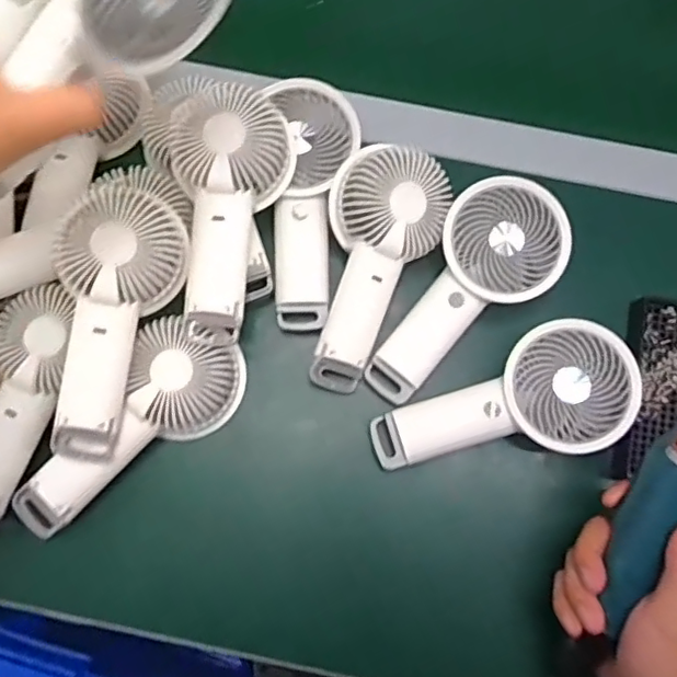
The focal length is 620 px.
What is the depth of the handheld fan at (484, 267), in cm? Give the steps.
Opposite edges: (517, 176), (397, 406)
Real size ≈ 18.9 cm
Size in pixels = sqrt((517 - 397)^2 + (406 - 176)^2) = 259 px
Depth = focal length * real size / size in pixels = 620 * 18.9 / 259 = 45.2 cm
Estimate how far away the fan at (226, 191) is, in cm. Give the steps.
Opposite edges: (213, 84), (236, 339)
Real size ≈ 18.0 cm
Size in pixels = sqrt((236 - 213)^2 + (339 - 84)^2) = 256 px
Depth = focal length * real size / size in pixels = 620 * 18.0 / 256 = 43.6 cm
